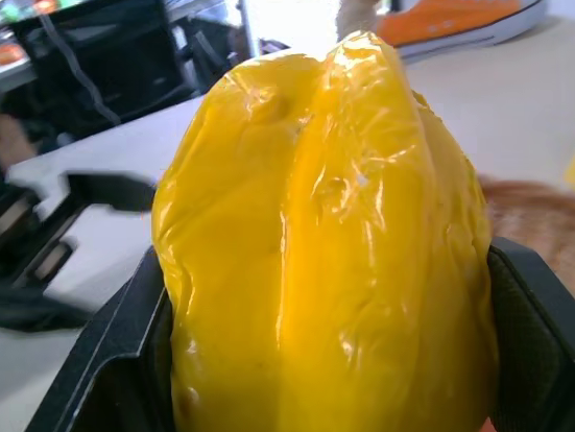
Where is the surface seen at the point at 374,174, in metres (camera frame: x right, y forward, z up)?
(0.013, 0.062, 0.006)

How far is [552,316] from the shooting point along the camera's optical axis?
0.061 m

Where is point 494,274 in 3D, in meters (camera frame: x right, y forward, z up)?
(0.037, 0.073, -0.011)

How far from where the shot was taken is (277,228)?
6.6 cm

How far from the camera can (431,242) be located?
0.062 m

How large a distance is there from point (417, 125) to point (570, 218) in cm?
18.7

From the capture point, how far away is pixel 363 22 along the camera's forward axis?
552 millimetres

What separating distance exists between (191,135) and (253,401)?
4.6 cm

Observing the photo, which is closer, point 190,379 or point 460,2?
point 190,379

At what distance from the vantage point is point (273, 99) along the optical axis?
7.7 cm

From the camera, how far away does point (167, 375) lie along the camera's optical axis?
2.42 inches

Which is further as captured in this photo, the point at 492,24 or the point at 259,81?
the point at 492,24

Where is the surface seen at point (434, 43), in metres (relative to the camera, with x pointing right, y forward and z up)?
(0.202, 0.563, 0.237)

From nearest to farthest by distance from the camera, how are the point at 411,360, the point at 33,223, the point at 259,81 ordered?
the point at 411,360
the point at 259,81
the point at 33,223

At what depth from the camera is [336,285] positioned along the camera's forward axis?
58 mm

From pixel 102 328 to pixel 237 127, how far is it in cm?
4.0

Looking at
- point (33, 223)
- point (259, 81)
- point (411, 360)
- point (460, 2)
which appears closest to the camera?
point (411, 360)

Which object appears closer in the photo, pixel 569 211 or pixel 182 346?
pixel 182 346

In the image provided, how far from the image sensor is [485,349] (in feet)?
0.227

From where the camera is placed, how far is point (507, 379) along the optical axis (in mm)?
68

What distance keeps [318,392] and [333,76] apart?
0.055 m

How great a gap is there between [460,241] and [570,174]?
335 millimetres
